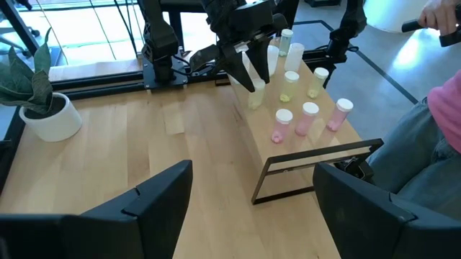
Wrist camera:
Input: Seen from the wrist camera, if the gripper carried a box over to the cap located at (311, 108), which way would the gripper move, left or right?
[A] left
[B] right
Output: B
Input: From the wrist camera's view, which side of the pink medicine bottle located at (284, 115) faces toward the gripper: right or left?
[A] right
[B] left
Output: B
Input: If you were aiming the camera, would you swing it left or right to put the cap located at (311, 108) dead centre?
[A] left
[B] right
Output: B
